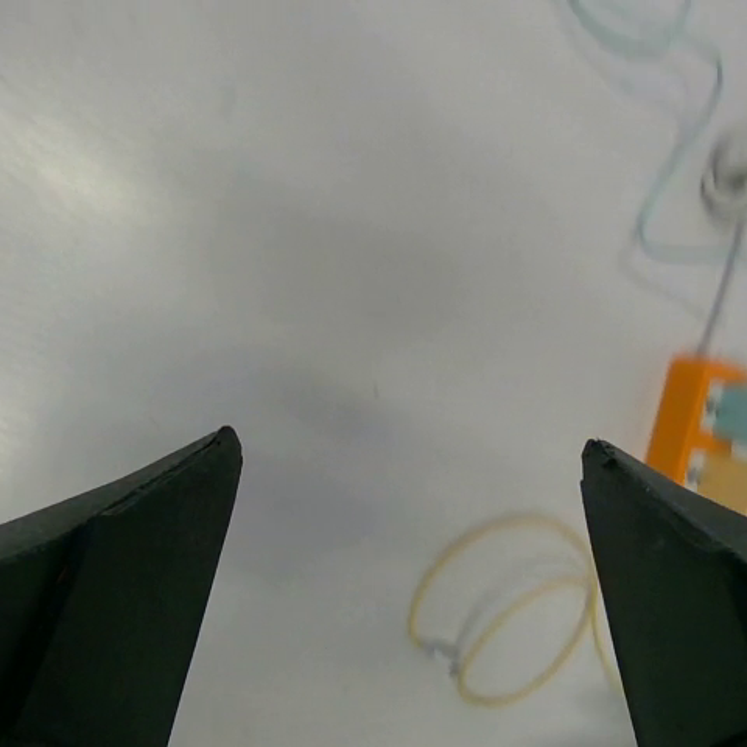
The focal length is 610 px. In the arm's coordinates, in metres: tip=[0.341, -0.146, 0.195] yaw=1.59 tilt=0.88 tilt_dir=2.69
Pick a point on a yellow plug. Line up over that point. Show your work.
Yellow plug: at (741, 486)
Spot straight below the gripper: (250, 371)
Offset right in the picture ≈ 0.298 m
Offset up in the picture ≈ -0.082 m
Picture right, in the arm's axes = (cos(yaw), sin(yaw)) = (cos(1.59), sin(1.59)) = (-0.019, 1.000)
Picture up, in the arm's axes = (-sin(yaw), cos(yaw)) = (-1.000, -0.019)
Move = offset right · picture right + offset up · picture up = 0.298 · (-0.019, 1.000) + (-0.082) · (-1.000, -0.019) = (0.076, 0.300) m
Goal = tip + move = (0.341, -0.146) + (0.076, 0.300) = (0.417, 0.154) m
Length of the move = √(0.076² + 0.300²) = 0.309 m
Lined up before the move (within 0.02 m)? 0.309 ≥ 0.02, so no
